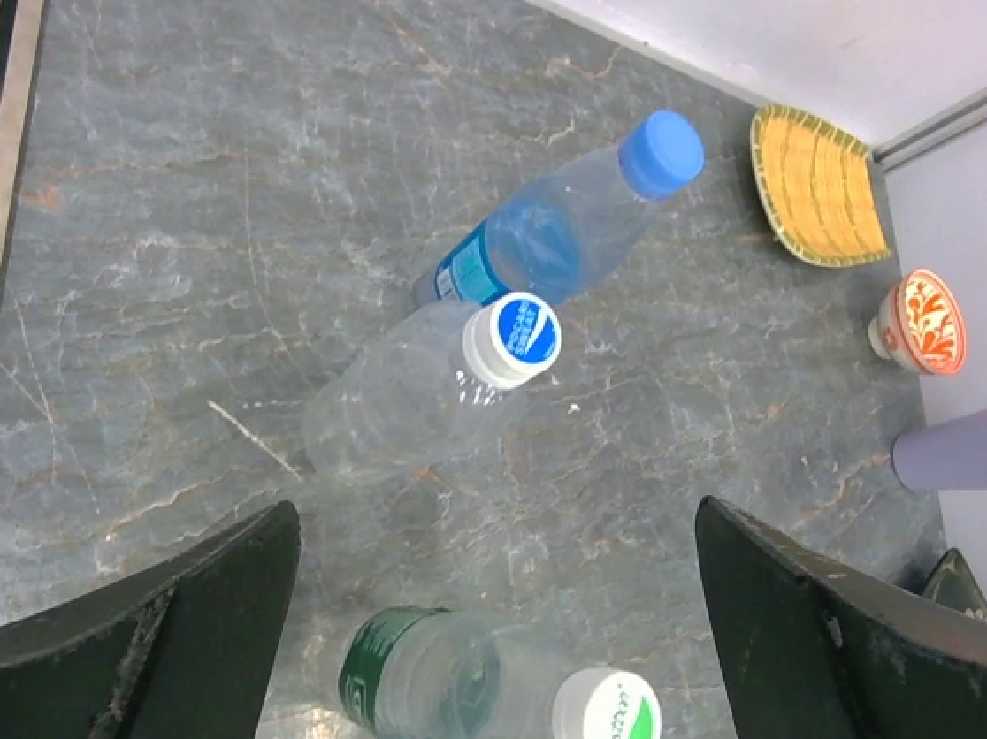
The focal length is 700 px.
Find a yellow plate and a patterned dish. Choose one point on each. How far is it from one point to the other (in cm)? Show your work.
Yellow plate: at (809, 167), depth: about 72.9 cm
Patterned dish: at (915, 331), depth: about 75.8 cm
Difference across the image: about 21.4 cm
Depth difference = 75.8 - 72.9 = 2.9 cm
Distance = sqrt(difference across the image^2 + depth difference^2) = sqrt(21.4^2 + 2.9^2) = 21.6 cm
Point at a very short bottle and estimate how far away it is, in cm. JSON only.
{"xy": [570, 225], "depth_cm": 32.4}
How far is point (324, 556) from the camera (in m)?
0.40
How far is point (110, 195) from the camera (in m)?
0.38
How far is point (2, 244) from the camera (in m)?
0.34
